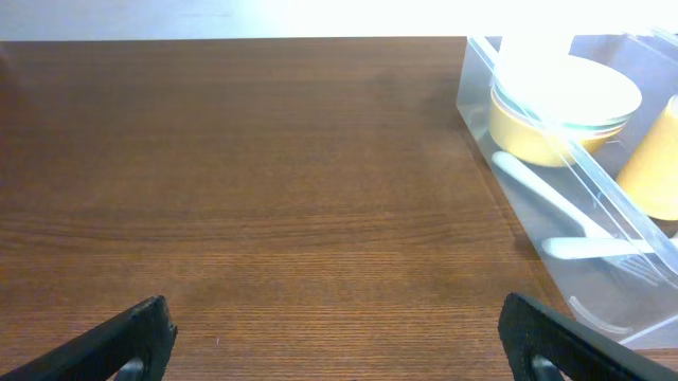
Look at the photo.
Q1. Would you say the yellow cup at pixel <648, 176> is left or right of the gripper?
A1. Right.

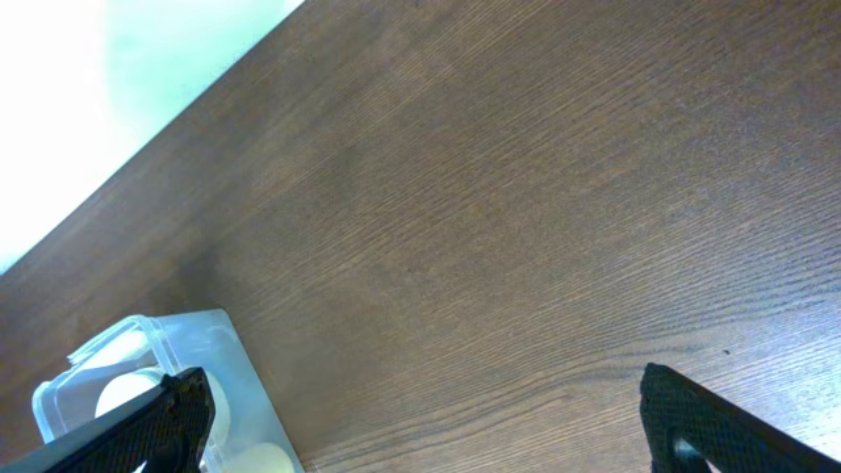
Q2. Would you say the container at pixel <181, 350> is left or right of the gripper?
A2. Left.

